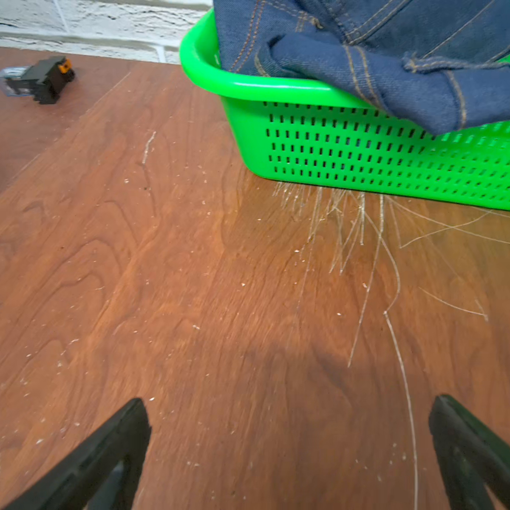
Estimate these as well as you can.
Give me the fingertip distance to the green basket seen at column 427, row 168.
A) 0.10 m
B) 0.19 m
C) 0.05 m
B) 0.19 m
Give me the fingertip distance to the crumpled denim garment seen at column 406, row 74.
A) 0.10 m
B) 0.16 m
B) 0.16 m
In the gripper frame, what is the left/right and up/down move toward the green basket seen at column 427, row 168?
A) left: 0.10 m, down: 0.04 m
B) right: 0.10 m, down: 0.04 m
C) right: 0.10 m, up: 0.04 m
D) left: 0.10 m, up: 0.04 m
C) right: 0.10 m, up: 0.04 m
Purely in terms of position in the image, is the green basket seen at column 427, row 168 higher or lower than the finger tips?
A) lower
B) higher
B) higher
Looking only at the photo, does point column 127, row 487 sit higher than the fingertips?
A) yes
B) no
B) no
